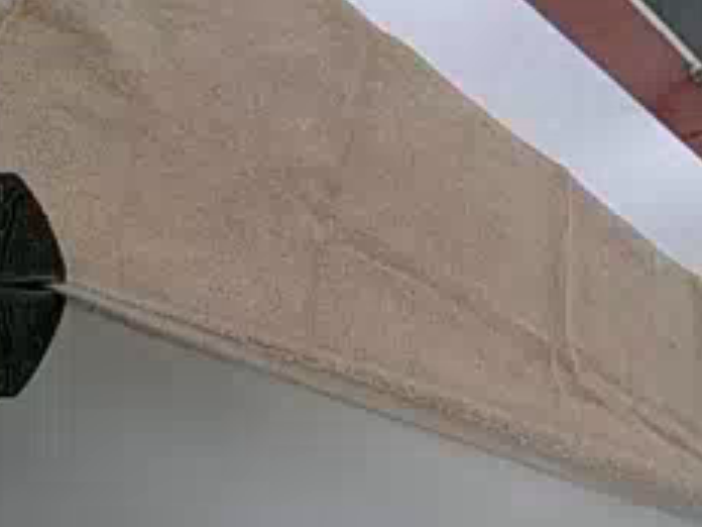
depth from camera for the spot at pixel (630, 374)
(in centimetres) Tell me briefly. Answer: The range from the camera to the spot at pixel (630, 374) is 48.9 centimetres.
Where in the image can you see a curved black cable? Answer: I don't see the curved black cable anywhere in the frame.
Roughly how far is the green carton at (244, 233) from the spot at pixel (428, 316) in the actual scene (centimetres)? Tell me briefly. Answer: I'd need a view that shows the green carton, and this one doesn't.
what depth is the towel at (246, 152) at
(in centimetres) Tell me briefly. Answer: The range from the camera to the towel at (246, 152) is 32.6 centimetres.
